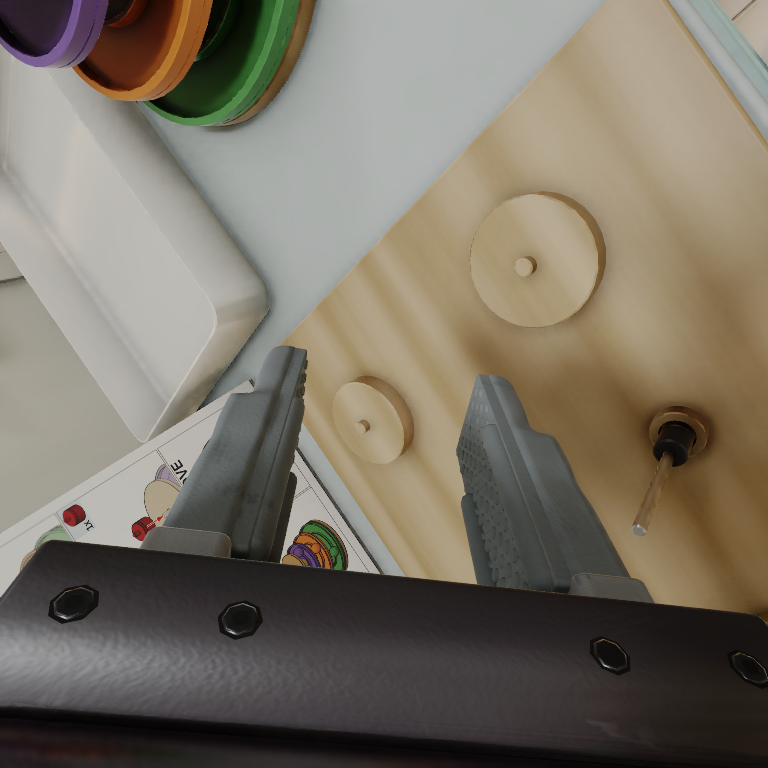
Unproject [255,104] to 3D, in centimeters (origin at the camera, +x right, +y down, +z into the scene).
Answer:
(-8.0, -17.5, 32.2)

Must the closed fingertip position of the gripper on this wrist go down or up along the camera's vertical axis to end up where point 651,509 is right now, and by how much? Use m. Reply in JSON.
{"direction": "down", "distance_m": 0.042}

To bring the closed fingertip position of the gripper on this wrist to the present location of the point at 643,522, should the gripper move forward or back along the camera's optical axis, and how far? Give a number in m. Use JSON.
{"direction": "forward", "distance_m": 0.034}

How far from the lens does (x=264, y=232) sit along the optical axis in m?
0.379

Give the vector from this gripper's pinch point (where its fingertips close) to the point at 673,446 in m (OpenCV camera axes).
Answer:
(0.127, 0.022, 0.073)

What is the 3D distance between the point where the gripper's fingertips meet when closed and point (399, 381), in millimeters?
192

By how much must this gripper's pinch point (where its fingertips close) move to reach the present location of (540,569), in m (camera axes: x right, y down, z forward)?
(0.026, 0.026, -0.068)

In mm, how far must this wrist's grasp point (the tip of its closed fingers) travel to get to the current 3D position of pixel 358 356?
208

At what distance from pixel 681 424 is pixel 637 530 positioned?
7.6cm

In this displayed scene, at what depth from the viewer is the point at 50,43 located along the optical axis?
269 millimetres

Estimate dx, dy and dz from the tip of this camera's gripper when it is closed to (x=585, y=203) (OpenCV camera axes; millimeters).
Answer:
(91, -88, 81)

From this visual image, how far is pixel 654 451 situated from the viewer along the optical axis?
0.764 ft

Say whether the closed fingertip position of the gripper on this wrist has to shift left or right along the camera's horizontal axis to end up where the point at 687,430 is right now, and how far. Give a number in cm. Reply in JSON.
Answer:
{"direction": "right", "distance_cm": 13.9}

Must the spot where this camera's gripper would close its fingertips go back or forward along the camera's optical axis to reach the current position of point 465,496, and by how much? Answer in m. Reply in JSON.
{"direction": "back", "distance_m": 0.018}

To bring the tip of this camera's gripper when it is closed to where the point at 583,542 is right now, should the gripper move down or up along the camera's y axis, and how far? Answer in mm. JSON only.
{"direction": "down", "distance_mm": 23}

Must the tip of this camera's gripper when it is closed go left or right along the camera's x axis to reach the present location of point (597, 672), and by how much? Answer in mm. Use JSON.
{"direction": "right", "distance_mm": 24}

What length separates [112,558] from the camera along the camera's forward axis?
6.1 cm

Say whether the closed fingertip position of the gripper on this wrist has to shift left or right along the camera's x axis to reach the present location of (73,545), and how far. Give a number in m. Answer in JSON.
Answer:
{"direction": "left", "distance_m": 0.038}
